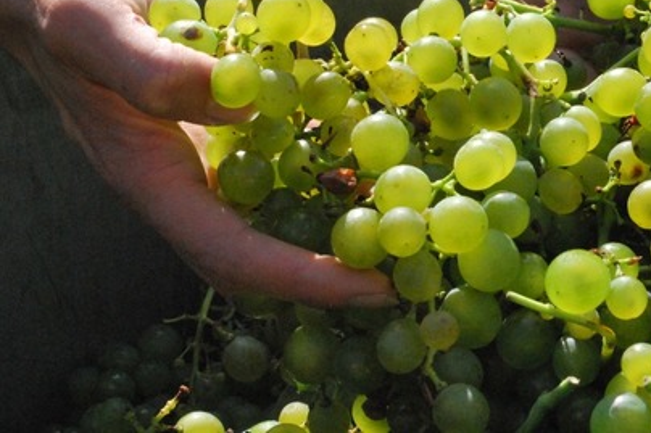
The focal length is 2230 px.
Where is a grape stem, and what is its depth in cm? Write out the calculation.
Location: (561, 314)
Opposite edges: (505, 293), (614, 337)
Apparent span = √((614 - 505)² + (337 - 293)²) = 118 px
Actual span ≈ 2.9 cm
Depth = focal length × actual span / apparent span = 2230 × 2.9 / 118 = 54.8 cm
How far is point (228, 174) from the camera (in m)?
0.572
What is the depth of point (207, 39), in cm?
57.4
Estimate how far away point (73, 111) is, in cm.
61.9
